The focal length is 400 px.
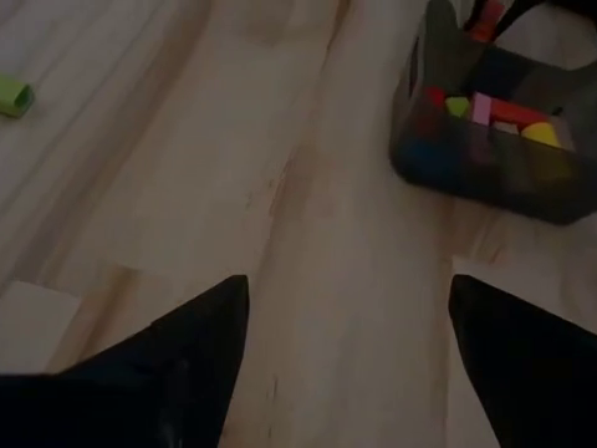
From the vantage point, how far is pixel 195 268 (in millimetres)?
265

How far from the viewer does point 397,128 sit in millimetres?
326

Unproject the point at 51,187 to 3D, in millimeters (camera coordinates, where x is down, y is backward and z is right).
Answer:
(-25, -276, -165)

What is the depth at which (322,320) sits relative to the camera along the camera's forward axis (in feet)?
0.862

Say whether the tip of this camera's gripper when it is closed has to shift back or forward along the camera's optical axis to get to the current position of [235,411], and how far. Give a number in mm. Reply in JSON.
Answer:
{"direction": "forward", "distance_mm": 119}

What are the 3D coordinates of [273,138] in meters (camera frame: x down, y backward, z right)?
(-0.069, -0.330, -0.020)

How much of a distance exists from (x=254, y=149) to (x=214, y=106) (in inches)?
2.12

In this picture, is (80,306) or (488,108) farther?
(488,108)

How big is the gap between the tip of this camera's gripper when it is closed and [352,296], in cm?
17.0

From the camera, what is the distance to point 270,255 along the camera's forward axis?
10.97 inches

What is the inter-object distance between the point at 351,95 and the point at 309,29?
0.094m

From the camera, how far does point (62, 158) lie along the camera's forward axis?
288 mm

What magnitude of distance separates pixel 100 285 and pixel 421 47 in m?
0.286

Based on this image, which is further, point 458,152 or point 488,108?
point 488,108

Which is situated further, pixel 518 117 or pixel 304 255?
pixel 518 117

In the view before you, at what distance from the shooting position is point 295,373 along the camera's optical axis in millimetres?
243

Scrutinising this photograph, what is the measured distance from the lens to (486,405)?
0.287ft

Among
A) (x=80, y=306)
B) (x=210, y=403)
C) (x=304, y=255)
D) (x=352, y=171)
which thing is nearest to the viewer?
(x=210, y=403)

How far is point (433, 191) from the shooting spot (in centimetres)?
33.3

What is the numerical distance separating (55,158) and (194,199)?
0.327 ft

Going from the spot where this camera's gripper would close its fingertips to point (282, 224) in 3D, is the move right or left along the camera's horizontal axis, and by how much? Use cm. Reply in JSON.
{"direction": "left", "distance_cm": 2.6}

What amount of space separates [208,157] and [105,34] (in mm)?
157

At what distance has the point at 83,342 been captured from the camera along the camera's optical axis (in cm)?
23.2

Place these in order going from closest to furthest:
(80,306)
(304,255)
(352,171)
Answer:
(80,306), (304,255), (352,171)

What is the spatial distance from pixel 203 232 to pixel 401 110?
19.1 cm

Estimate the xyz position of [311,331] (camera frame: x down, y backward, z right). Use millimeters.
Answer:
(69, -258, 9)

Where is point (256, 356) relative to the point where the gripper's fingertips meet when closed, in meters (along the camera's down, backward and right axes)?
(0.060, -0.136, -0.040)
